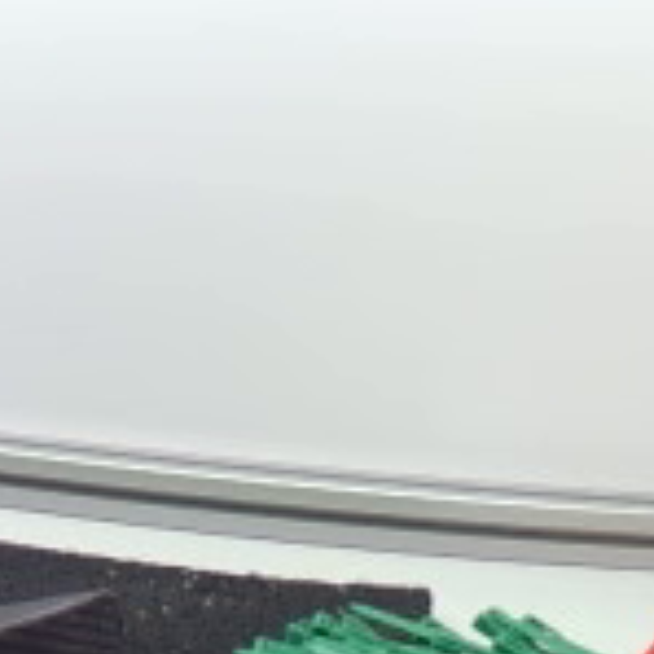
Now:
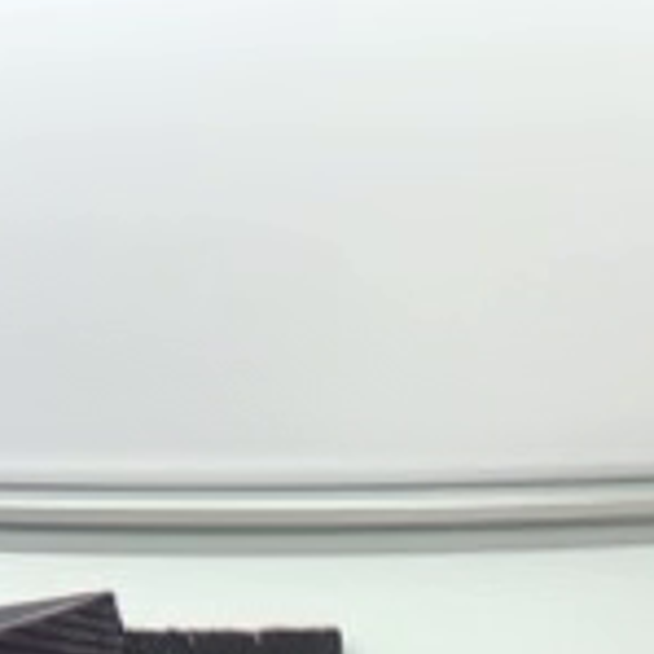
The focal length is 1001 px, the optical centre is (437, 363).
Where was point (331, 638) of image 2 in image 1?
[419, 595]
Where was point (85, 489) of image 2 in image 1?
[175, 463]
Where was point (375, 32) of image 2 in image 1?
[511, 43]
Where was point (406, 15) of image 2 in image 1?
[539, 30]
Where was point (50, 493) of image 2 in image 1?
[139, 462]
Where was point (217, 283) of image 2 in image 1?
[340, 266]
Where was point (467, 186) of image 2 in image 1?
[584, 194]
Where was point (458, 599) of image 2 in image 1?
[548, 595]
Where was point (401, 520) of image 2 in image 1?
[494, 522]
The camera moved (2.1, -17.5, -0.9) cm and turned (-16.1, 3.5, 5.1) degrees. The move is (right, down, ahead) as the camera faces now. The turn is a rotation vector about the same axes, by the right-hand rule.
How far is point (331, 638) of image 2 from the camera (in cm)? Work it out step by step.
Match in image 1: (419, 595)
Lens distortion: too large to triangulate
Depth by eye ≈ 53.6 cm
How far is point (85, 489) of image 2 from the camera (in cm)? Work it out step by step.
Match in image 1: (175, 463)
Lens distortion: too large to triangulate
Depth by eye ≈ 61.4 cm
